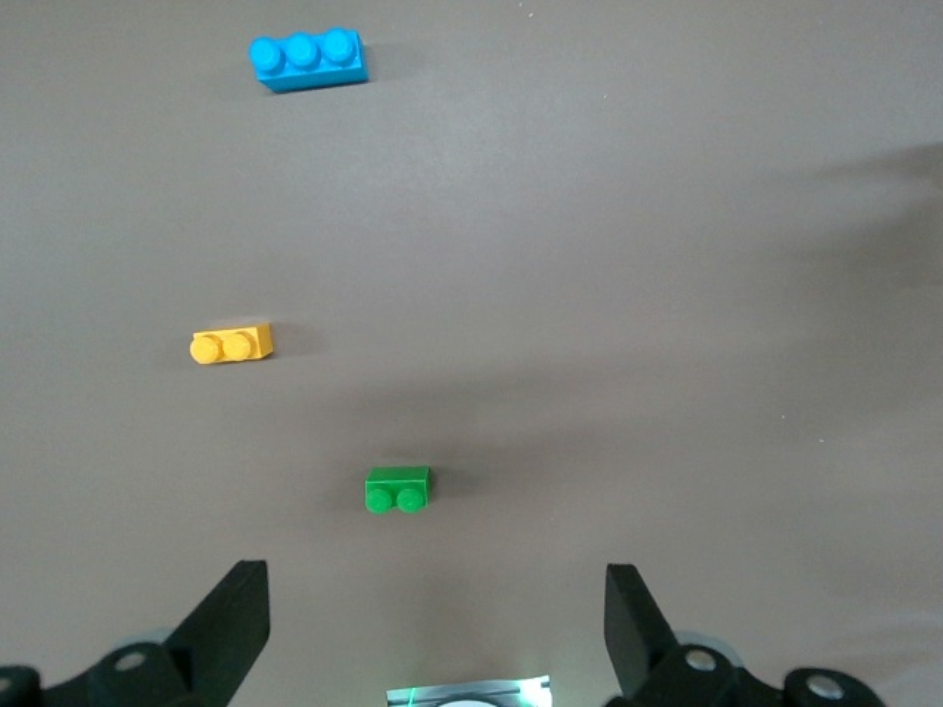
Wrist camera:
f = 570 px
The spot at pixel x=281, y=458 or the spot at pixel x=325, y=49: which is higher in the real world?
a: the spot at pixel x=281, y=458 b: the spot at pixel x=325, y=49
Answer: b: the spot at pixel x=325, y=49
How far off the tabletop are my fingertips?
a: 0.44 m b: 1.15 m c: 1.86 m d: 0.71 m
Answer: a: 0.44 m
